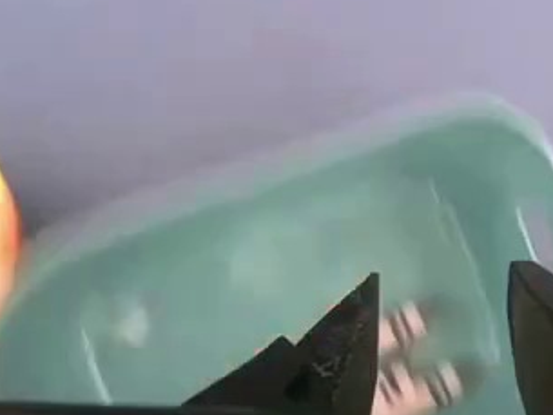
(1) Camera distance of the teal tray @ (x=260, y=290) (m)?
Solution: 0.199 m from the camera.
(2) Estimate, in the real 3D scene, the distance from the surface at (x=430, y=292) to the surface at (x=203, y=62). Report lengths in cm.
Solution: My estimate is 11.4 cm.
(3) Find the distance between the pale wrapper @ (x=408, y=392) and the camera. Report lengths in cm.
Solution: 19.4 cm.
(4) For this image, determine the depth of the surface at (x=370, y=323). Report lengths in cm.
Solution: Somewhere near 8.2 cm.
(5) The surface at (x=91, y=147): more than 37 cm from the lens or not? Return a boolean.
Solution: False
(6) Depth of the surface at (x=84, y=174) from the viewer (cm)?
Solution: It's roughly 19.9 cm from the lens.
